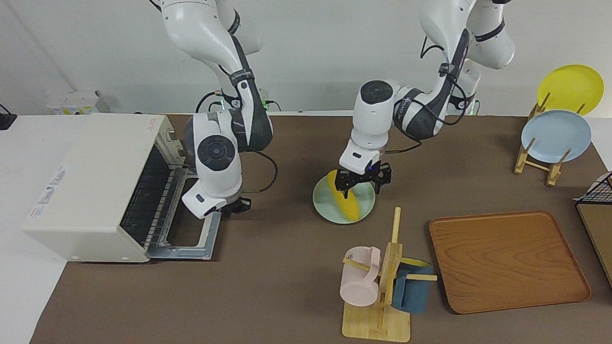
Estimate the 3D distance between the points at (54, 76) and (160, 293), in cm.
156.4
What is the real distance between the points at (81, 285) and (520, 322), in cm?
109.0
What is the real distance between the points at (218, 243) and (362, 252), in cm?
42.8
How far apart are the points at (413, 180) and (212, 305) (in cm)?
66.4
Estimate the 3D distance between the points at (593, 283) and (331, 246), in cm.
69.0
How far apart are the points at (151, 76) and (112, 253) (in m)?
1.29
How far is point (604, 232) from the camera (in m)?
0.97
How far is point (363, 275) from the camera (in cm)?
68.4
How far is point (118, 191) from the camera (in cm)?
79.7
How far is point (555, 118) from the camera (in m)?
1.03
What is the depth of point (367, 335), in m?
0.81
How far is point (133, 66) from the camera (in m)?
1.75
